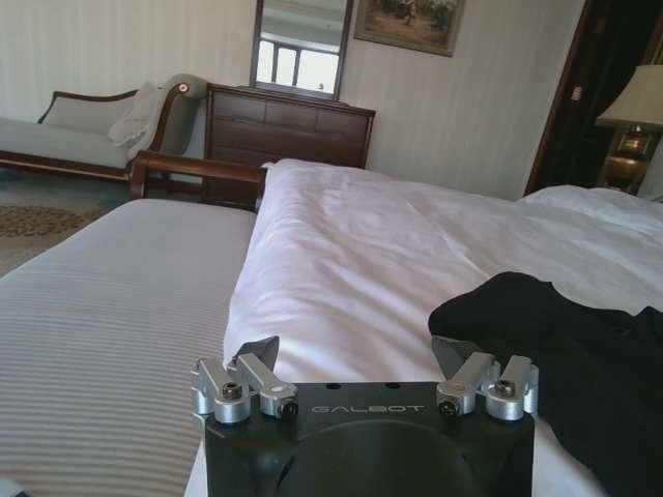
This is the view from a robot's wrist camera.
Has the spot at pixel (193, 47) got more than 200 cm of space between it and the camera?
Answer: yep
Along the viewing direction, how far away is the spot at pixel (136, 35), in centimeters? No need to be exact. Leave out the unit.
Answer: 298
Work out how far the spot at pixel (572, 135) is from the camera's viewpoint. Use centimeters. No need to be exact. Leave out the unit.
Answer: 336
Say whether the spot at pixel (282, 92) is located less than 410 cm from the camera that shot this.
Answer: yep
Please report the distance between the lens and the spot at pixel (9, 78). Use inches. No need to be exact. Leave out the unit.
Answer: 118
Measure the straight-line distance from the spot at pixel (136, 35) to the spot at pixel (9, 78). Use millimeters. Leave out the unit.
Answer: 991
